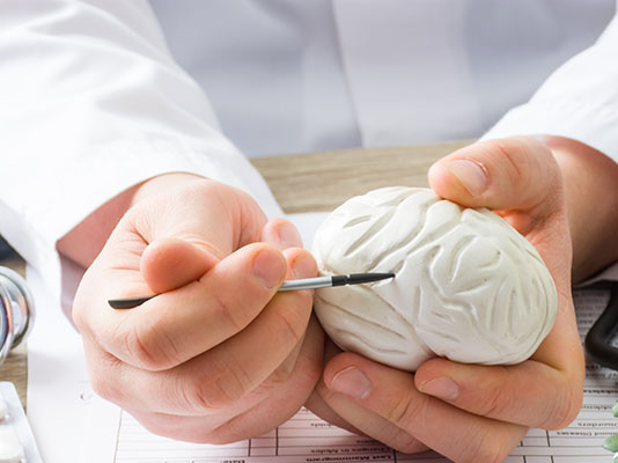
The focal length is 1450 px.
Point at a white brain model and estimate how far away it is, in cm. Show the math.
Position in the image: (432, 283)
Opposite edges: (311, 250), (554, 313)
Span in pixels = √((554 - 311)² + (313 - 250)²) = 251 px
Actual span ≈ 9.0 cm
Distance = focal length · actual span / span in pixels = 1450 · 9.0 / 251 = 52.0 cm
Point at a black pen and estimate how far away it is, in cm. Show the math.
Position in the image: (284, 286)
Opposite edges: (108, 302), (392, 274)
Span in pixels = √((392 - 108)² + (302 - 274)²) = 285 px
Actual span ≈ 10.0 cm
Distance = focal length · actual span / span in pixels = 1450 · 10.0 / 285 = 50.9 cm
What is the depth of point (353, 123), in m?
0.87
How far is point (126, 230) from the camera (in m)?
0.56
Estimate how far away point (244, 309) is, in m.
0.49
